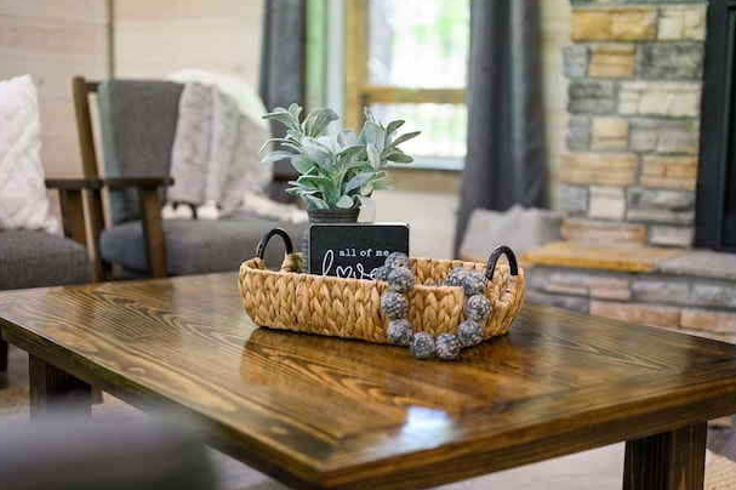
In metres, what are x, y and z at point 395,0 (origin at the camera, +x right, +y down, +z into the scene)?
(0.12, -1.04, 4.43)

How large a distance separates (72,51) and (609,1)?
2.13m

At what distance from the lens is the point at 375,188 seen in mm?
1912

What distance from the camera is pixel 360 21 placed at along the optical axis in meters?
4.52

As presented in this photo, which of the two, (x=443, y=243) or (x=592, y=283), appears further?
(x=443, y=243)

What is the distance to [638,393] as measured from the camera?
137cm

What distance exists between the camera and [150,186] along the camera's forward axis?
3.06 m

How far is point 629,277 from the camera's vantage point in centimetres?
304

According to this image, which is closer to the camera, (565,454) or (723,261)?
(565,454)

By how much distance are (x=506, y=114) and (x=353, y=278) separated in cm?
229

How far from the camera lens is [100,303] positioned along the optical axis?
200cm

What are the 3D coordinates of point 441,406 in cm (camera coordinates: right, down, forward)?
(9, 20, 127)

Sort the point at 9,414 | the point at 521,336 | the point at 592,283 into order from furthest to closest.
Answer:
the point at 592,283 → the point at 9,414 → the point at 521,336

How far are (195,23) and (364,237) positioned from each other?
303 cm

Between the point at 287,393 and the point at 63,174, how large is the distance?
308cm

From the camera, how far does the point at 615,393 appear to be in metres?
1.37

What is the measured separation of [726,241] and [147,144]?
1.90m

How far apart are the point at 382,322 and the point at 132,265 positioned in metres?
1.75

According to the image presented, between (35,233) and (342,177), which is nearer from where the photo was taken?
(342,177)

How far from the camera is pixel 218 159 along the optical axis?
11.7 feet

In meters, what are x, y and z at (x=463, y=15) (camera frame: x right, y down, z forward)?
(0.39, -0.94, 4.24)

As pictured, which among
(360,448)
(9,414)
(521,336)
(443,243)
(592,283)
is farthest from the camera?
(443,243)

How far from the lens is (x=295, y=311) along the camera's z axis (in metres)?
1.70
